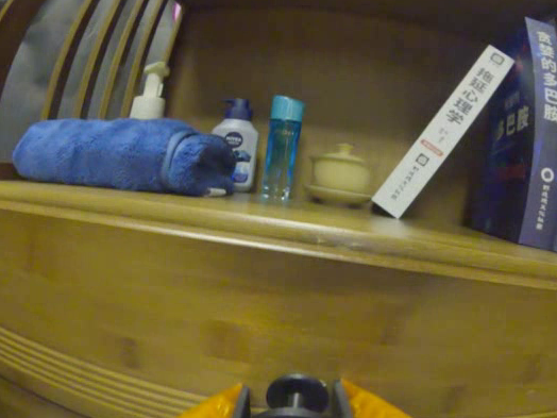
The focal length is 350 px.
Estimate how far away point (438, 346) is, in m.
0.144
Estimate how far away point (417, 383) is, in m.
0.148
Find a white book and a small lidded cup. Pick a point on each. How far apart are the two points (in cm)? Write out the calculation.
White book: at (444, 129), depth ≈ 28.8 cm
Small lidded cup: at (340, 172), depth ≈ 36.6 cm
Difference in the image plane ≈ 9.9 cm
Depth difference = 36.6 - 28.8 = 7.8 cm
Distance = √(difference in the image plane² + depth difference²) = √(9.9² + 7.8²) = 12.6 cm
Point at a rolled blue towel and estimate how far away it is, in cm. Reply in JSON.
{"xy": [120, 155], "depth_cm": 19.8}
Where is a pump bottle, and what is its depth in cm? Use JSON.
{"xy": [150, 95], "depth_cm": 36.9}
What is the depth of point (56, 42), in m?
0.400
